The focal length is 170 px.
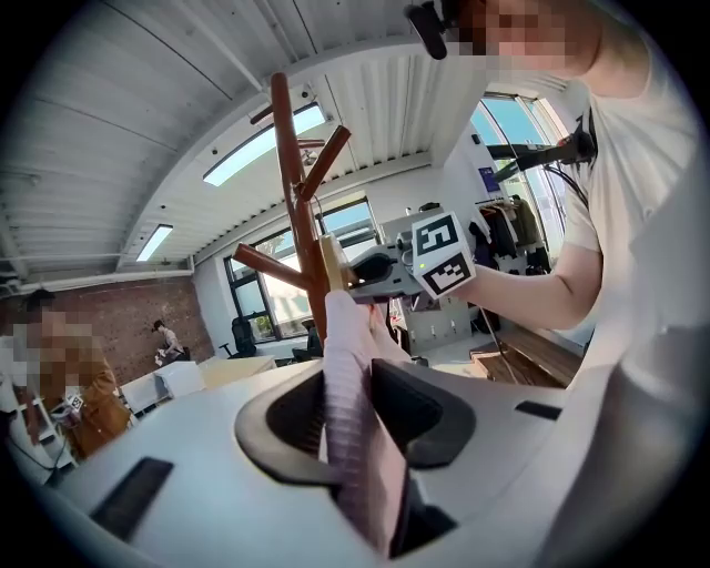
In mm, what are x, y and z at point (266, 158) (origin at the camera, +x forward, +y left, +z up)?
(1520, 983, 1411)

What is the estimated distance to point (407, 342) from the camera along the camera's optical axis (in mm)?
2131

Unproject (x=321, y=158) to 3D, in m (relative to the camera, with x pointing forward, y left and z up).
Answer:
(0.157, 0.035, 0.136)

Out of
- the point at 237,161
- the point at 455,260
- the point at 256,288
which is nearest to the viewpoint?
the point at 455,260

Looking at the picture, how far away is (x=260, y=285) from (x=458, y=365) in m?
3.64

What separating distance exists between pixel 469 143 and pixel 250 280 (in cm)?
513.2

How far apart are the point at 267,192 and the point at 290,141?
8.633 ft

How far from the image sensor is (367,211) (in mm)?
2797

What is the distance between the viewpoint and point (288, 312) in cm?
324.2

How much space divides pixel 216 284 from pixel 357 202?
357.5 centimetres

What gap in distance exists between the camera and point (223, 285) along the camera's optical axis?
3306 millimetres

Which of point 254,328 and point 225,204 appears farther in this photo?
point 254,328

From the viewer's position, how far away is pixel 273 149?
56.31 inches

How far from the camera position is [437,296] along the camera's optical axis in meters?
0.21

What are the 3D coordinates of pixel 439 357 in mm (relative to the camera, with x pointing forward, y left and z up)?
(1857, -1070, -938)

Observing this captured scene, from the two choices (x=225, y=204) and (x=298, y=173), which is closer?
(x=298, y=173)

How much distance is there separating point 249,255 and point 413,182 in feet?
9.80

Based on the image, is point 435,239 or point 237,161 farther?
point 237,161

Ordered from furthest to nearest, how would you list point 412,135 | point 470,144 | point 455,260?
point 470,144
point 412,135
point 455,260

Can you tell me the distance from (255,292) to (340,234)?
7.307ft

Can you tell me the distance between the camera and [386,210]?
254.0 cm

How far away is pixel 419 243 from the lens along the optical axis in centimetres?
20.4

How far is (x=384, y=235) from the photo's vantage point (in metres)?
2.11
